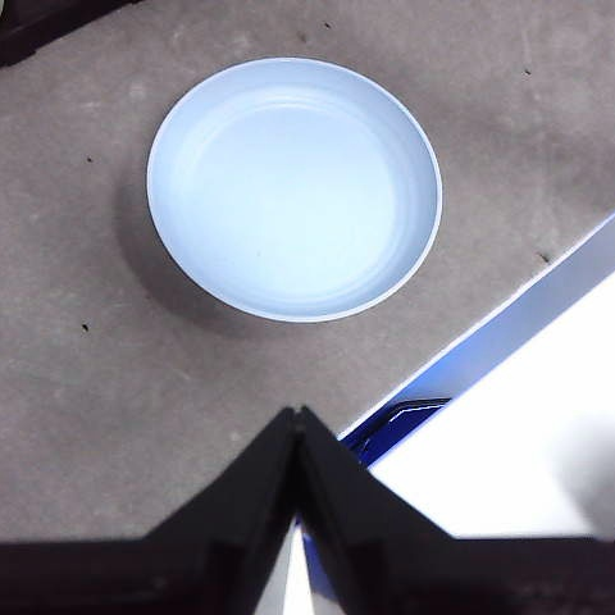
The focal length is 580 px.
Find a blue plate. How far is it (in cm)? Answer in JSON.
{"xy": [294, 187], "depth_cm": 41.5}
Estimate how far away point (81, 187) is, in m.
0.403
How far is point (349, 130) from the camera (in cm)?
43.5
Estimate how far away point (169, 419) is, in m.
0.361
